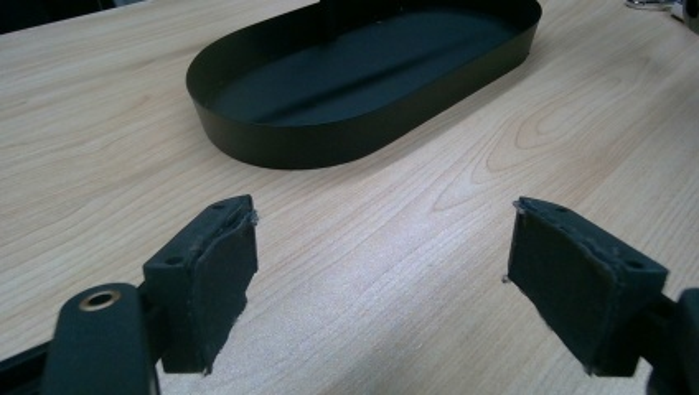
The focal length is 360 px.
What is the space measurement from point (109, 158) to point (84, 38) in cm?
22.4

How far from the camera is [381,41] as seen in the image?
12.49 inches

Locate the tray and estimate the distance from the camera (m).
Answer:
[330, 144], 0.197 m

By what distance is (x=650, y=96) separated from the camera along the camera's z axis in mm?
246

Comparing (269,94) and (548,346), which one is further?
(269,94)

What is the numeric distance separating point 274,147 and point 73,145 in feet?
0.47

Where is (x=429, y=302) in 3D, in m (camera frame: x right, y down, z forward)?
(0.033, 0.043, 0.148)

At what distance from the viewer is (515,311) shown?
0.14 metres

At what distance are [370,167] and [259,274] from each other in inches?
3.43

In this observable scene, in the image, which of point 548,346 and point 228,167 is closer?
point 548,346

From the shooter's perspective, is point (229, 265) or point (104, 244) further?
point (104, 244)

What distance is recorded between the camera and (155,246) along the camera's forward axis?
174 millimetres

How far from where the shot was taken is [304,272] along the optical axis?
0.527ft

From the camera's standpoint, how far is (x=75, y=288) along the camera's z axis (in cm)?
15.9

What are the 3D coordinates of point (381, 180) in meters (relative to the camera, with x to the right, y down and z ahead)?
(0.018, -0.010, 0.200)

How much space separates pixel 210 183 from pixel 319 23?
0.19 m

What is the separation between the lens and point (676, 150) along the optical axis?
0.21 meters

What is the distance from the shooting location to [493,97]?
0.830ft
